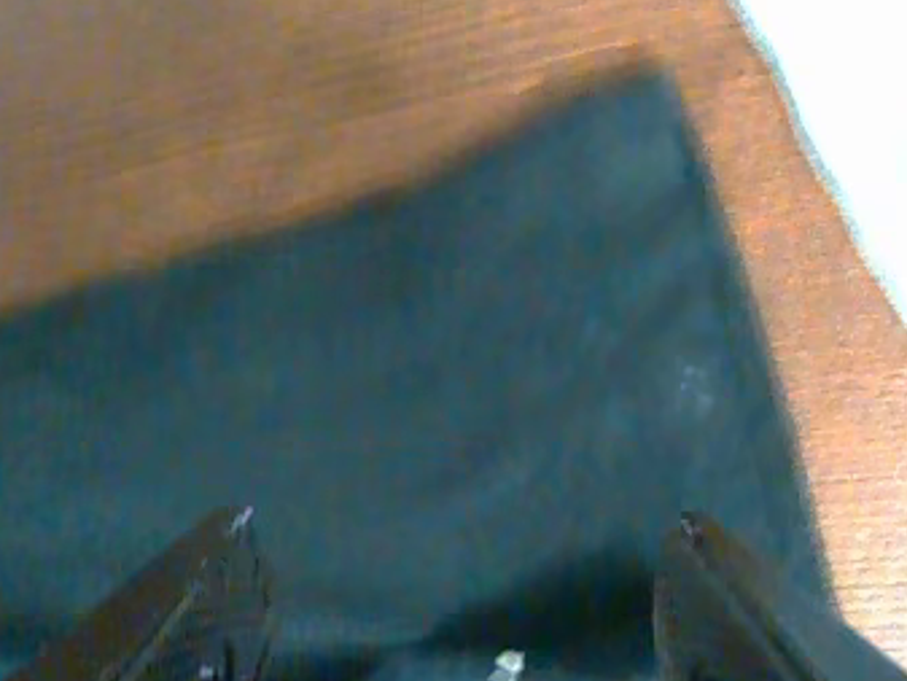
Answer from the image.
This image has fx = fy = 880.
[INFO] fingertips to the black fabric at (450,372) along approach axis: 121 mm
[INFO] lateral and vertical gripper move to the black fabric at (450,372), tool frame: 3 mm to the left / 57 mm down
